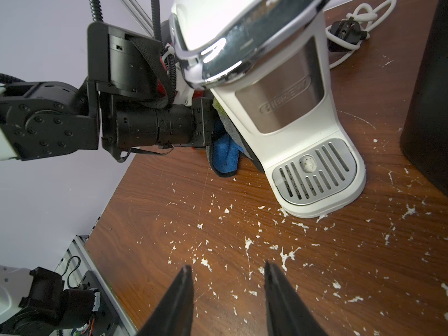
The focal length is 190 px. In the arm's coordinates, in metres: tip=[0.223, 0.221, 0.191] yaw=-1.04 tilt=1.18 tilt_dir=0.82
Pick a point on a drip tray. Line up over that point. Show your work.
Drip tray: pixel (317, 174)
Where the gripper would land: (310, 298)
Error right in the image ≈ 0.048 m
Error up in the image ≈ 0.123 m
Image right, in the arm's axes = (cos(yaw), sin(yaw)) = (cos(-1.04), sin(-1.04)) = (0.506, -0.862)
Image up, in the arm's axes = (-sin(yaw), cos(yaw)) = (0.862, 0.506)
Move = error right × image right + error up × image up = 0.048 × (0.506, -0.862) + 0.123 × (0.862, 0.506) = (0.130, 0.021) m
Target = tip + move = (0.223, 0.221) + (0.130, 0.021) = (0.353, 0.242) m
Distance to move = √(0.130² + 0.021²) = 0.132 m
Lined up before moving (within 0.02 m)? 0.132 ≥ 0.02, so no
